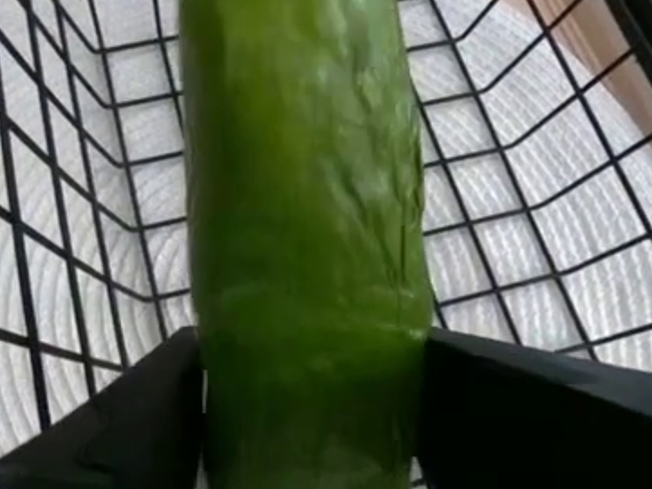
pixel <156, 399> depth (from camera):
7cm
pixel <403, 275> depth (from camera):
9cm
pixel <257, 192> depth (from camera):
8cm
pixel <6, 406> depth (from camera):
19cm
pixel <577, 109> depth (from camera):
27cm
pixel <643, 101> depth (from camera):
28cm
